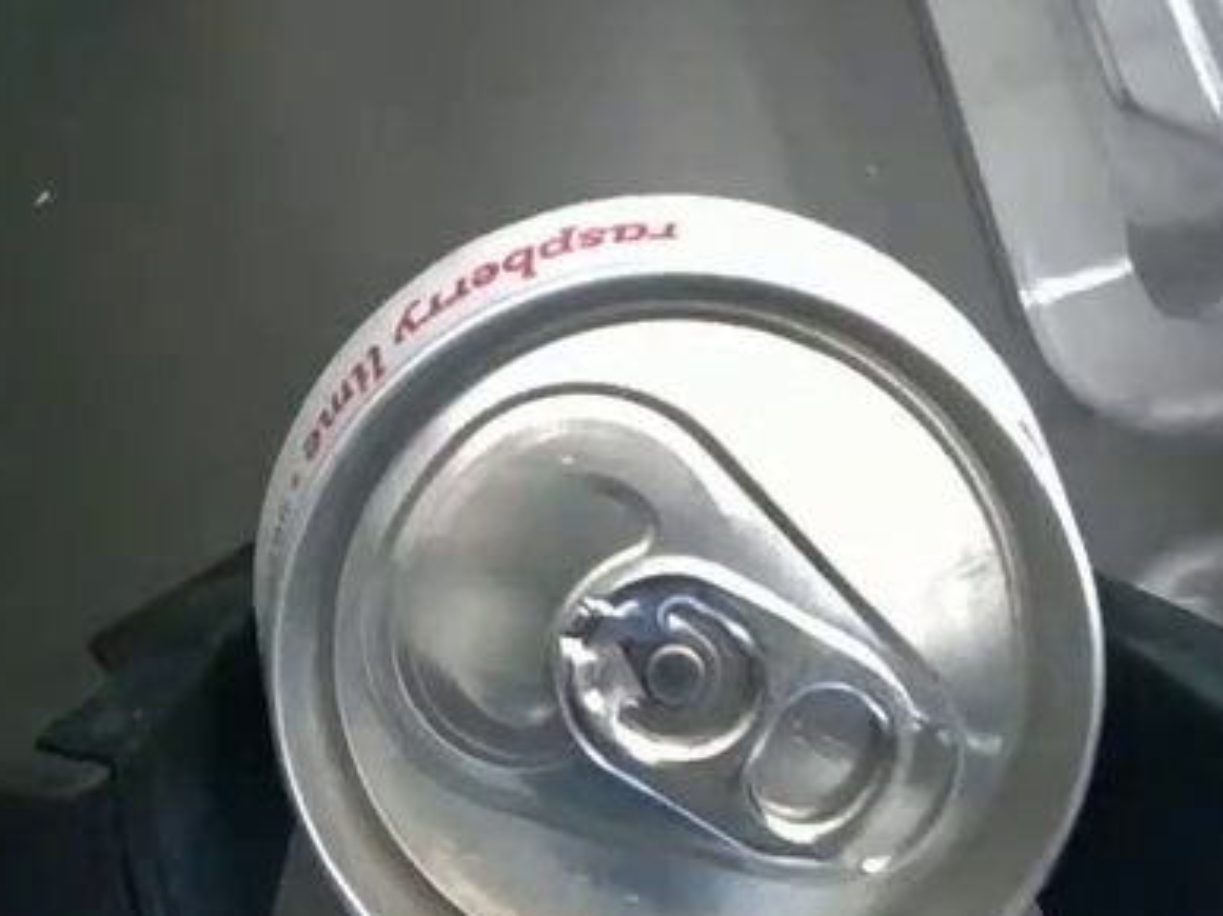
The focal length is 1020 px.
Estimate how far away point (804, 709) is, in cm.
7.4
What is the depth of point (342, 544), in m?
0.08
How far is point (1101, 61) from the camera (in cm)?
21.2
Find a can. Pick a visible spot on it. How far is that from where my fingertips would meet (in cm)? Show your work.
Where the fingertips would meet: pixel (634, 549), depth ≈ 10.9 cm
Can: pixel (681, 604), depth ≈ 7.4 cm
Forward = object depth - fingertip depth = 7.4 - 10.9 = -3.5 cm
Right of the fingertips ≈ 0.0 cm
Down from the fingertips ≈ -0.2 cm
Straight-line distance = √(forward² + right² + down²) = √((-3.5)² + 0.0² + (-0.2)²) = 3.5 cm
